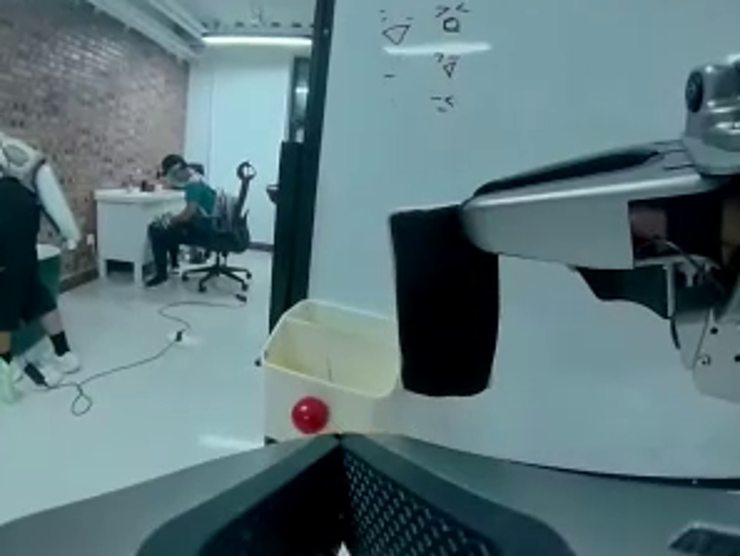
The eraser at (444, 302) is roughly 0.05 m across.
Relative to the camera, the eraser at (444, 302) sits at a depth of 0.19 m.
